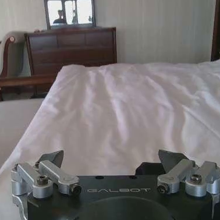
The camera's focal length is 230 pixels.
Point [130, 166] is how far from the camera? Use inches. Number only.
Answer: 18.3
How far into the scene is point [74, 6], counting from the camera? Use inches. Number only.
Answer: 125.7
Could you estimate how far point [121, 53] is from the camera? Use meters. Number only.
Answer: 3.515
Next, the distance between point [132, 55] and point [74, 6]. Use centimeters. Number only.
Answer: 112.2
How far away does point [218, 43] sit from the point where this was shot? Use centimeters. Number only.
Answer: 347.3
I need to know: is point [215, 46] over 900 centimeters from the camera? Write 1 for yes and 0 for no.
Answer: 0
